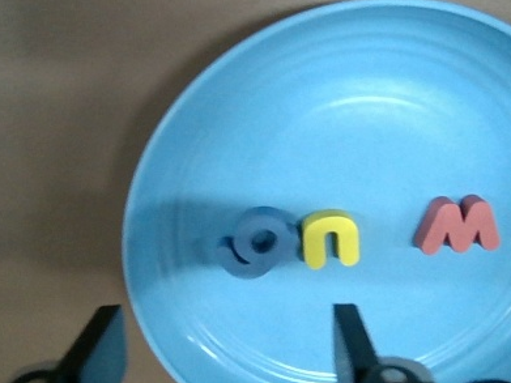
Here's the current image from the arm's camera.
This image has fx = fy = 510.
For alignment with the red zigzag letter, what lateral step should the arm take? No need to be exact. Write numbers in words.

Right: nine centimetres

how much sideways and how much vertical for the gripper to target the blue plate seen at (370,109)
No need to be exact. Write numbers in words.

Right: six centimetres / up: seven centimetres

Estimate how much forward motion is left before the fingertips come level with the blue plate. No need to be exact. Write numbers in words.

Five centimetres

